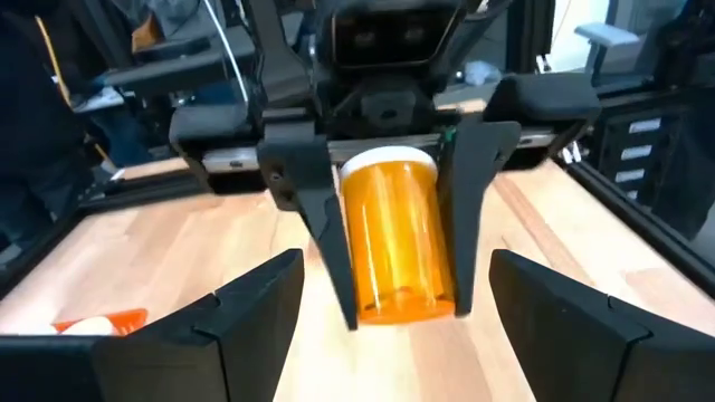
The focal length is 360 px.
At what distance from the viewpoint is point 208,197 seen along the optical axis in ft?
1.84

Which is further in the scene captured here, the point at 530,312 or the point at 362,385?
the point at 362,385

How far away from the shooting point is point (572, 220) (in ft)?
1.24

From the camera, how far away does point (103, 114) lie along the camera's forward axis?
59.92 inches

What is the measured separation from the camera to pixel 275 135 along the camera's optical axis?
15.8cm

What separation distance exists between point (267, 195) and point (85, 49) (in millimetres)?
1912

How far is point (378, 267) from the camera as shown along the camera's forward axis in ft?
0.49

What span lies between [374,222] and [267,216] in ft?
1.17

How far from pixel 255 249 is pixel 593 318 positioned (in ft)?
1.32

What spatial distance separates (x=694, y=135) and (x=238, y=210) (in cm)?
70.5

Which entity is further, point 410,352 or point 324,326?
point 324,326

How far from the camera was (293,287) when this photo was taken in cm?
8.8

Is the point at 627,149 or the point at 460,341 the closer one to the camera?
the point at 460,341

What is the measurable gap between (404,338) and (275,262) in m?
0.23

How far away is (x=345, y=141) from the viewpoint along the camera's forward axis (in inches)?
7.04

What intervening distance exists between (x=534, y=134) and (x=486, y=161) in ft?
0.13

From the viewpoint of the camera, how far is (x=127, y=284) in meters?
0.42

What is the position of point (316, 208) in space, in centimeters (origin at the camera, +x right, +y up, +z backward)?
(-1.9, -0.2, -15.8)

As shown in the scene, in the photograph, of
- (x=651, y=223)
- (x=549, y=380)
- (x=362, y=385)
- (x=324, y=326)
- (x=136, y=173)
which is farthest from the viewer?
(x=136, y=173)

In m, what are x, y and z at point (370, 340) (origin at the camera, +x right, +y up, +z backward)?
(0.008, -0.113, -0.300)

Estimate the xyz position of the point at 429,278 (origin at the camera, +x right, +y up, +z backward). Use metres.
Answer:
(0.028, -0.030, -0.146)

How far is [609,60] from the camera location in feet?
4.27

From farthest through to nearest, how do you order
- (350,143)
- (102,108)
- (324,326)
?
(102,108) > (324,326) > (350,143)
